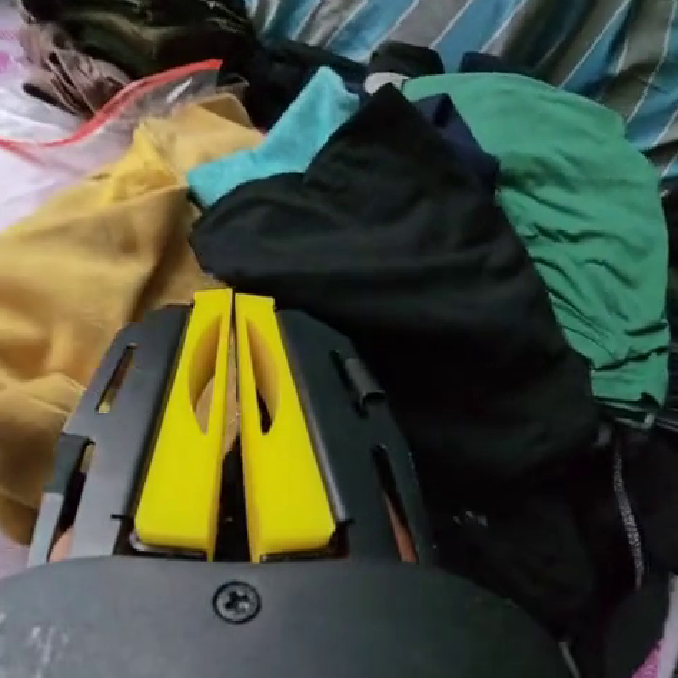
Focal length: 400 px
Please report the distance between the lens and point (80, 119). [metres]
0.483 metres.
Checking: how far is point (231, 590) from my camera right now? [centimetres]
4.8 centimetres.
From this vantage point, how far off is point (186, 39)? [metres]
0.536 metres.
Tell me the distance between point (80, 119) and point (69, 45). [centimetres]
19.4 centimetres.
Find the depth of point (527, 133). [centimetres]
43.8 centimetres.
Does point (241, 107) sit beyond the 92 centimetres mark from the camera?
No.
